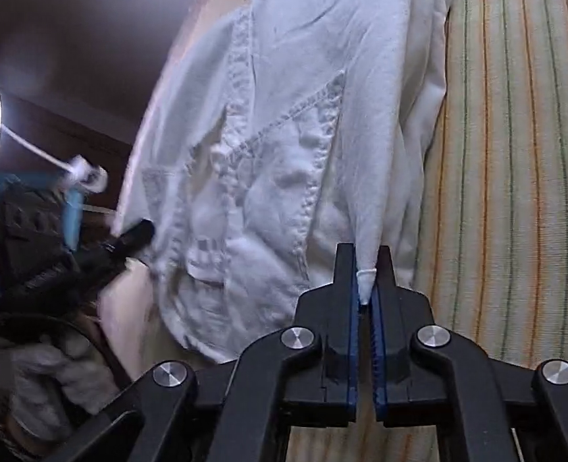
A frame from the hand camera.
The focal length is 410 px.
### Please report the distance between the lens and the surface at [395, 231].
127 mm

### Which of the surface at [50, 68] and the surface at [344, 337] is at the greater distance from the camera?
the surface at [50, 68]

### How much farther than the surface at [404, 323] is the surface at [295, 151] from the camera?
74 mm

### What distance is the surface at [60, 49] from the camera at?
1146 mm

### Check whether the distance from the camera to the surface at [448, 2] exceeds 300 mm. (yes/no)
no

